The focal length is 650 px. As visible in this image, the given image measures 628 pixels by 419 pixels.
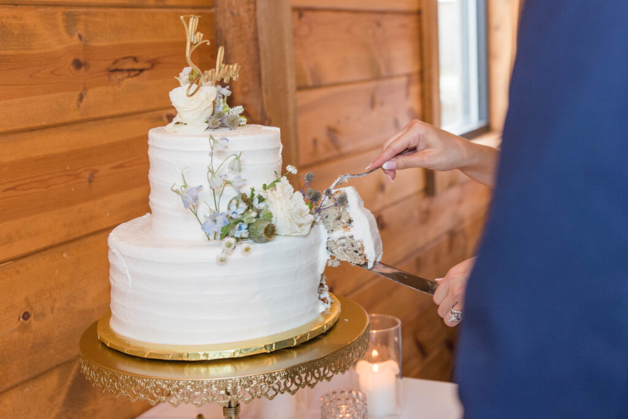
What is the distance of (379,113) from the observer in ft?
7.16

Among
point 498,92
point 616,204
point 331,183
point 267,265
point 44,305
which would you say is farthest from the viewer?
point 498,92

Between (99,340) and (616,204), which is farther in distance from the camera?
(99,340)

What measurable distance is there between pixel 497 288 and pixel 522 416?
71 mm

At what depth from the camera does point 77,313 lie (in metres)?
1.22

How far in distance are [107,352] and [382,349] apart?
1.99 feet

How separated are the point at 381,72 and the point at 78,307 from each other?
1.32 metres

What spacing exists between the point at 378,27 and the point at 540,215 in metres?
1.91

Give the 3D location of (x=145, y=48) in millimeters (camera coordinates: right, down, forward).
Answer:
(-341, -324, 1309)

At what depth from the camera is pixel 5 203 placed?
1.08 meters

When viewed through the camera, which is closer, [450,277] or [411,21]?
[450,277]

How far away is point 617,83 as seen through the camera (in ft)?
1.04

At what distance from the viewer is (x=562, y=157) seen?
0.32m

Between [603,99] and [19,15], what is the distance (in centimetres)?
102

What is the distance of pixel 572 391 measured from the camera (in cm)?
33

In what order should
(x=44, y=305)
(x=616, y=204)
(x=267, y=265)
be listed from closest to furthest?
(x=616, y=204) < (x=267, y=265) < (x=44, y=305)

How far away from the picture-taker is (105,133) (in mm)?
1242

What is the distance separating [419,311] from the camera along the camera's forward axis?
8.45 feet

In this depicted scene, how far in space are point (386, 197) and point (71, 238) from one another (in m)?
1.23

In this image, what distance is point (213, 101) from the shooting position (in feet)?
3.40

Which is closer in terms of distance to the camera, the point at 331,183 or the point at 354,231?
the point at 354,231

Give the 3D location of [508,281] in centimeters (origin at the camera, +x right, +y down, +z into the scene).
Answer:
(10, 4, 33)

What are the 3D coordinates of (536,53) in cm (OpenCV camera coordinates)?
(11, -8, 33)
